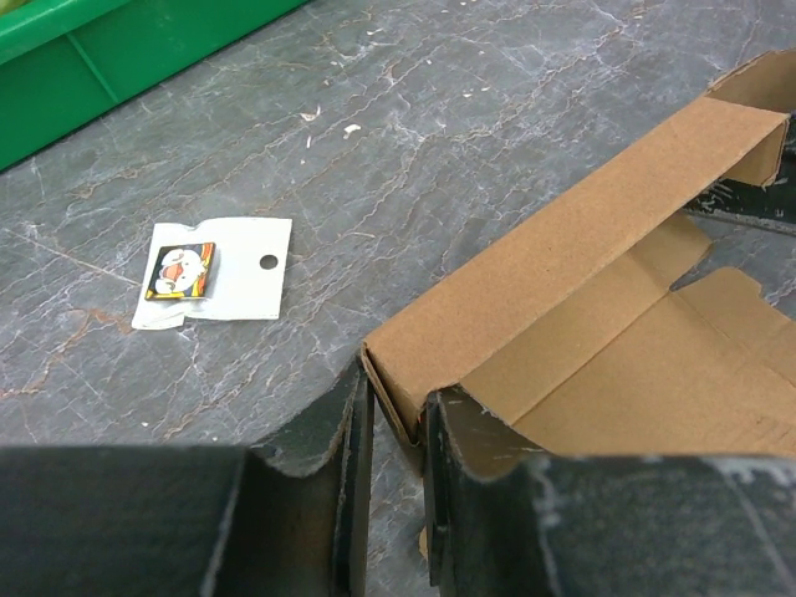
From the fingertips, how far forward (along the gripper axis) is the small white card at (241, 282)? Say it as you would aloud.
Six centimetres
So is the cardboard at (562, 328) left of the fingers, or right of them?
Right
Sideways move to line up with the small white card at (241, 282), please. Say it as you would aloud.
Seven centimetres to the left
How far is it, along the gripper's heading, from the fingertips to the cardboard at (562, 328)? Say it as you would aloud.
Four centimetres
